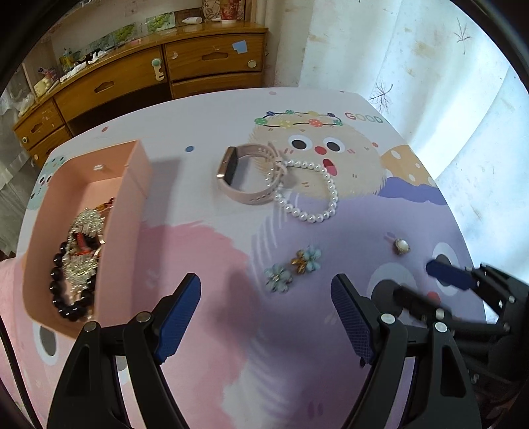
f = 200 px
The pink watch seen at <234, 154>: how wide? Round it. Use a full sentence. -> Measured across, the pink watch seen at <234, 154> comes to 6 cm.
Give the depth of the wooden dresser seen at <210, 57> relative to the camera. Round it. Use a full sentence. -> The wooden dresser seen at <210, 57> sits 49 cm from the camera.
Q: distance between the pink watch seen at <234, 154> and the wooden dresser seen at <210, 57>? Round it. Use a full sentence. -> distance from the pink watch seen at <234, 154> to the wooden dresser seen at <210, 57> is roughly 59 cm
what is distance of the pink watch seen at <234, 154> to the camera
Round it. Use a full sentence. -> The pink watch seen at <234, 154> appears at a camera distance of 18 cm.
